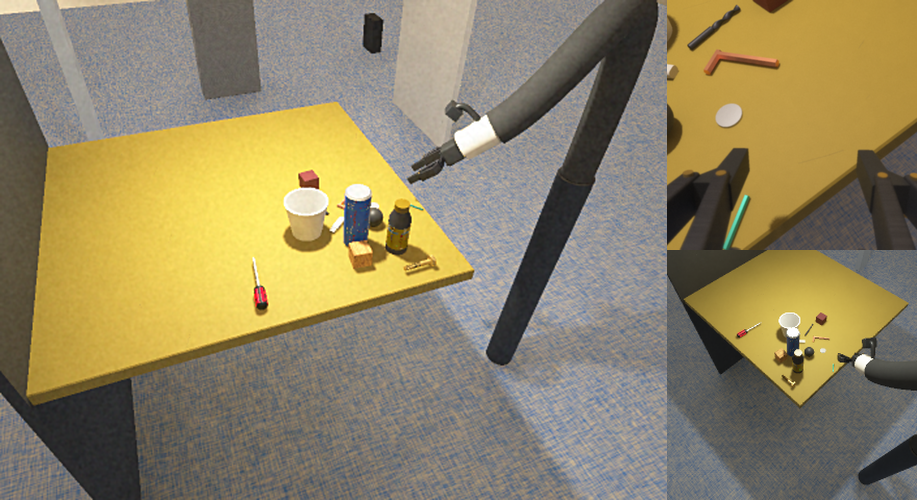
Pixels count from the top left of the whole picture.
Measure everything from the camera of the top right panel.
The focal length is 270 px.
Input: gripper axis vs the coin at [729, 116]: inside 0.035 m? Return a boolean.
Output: false
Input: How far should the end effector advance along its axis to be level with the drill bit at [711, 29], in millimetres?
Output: Along the gripper's pointing direction, the drill bit at [711, 29] lies ahead of the fingertips by 183 mm.
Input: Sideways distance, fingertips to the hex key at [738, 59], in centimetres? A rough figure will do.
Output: I need to move sideways to line up with the hex key at [738, 59], and the move is 7 cm to the left.
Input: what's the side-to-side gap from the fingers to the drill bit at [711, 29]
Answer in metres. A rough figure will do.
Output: Measured sideways from the fingers, the position of the drill bit at [711, 29] is 0.11 m to the left.
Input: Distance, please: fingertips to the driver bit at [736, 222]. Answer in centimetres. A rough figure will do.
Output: The driver bit at [736, 222] sits 8 cm from the gripper's fingertips.
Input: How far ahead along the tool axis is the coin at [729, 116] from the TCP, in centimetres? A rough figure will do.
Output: Along the tool axis, the coin at [729, 116] sits beyond the tool tip by 9 cm.
